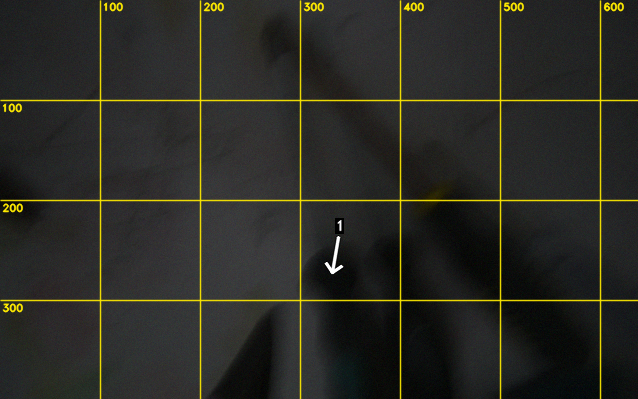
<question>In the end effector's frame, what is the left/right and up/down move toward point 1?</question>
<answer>7 mm to the right, then 12 mm up.</answer>
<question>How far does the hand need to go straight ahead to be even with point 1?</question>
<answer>15 mm.</answer>
